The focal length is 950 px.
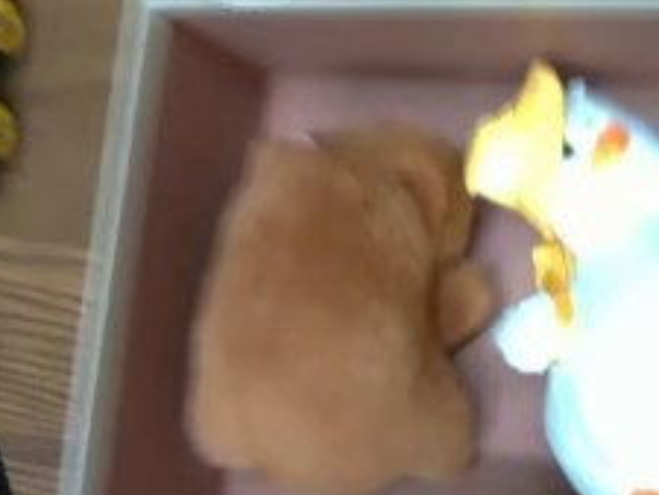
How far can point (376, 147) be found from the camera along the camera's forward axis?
0.285 meters

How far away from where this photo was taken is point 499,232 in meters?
0.329

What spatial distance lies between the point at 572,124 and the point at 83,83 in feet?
0.686

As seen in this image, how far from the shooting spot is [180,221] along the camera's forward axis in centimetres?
31.3

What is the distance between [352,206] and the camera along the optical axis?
0.895ft

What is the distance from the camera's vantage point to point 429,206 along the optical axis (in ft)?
0.954

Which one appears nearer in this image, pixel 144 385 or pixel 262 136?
pixel 144 385

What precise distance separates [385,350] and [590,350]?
0.060m

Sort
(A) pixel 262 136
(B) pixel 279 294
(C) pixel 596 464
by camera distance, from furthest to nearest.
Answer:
(A) pixel 262 136 → (B) pixel 279 294 → (C) pixel 596 464

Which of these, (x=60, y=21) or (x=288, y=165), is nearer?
(x=288, y=165)

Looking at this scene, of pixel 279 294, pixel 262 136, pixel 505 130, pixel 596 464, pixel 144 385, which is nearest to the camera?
pixel 596 464

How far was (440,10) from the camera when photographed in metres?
0.262

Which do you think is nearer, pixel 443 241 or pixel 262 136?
pixel 443 241

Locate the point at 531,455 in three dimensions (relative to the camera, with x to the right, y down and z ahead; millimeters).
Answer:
(68, 69, 320)

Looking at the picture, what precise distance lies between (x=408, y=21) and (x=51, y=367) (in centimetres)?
20.5

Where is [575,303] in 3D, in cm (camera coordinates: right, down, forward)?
(6.9, 1.5, 26.2)

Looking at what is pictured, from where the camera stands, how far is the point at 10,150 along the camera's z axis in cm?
40.4

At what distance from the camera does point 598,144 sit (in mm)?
278

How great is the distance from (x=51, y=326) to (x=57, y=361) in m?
0.014

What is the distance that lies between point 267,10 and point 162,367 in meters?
0.118

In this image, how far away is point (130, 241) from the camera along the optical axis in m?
0.292

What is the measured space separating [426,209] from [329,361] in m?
0.055

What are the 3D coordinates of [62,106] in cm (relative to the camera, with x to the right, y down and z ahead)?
(-10.7, -5.8, 39.9)
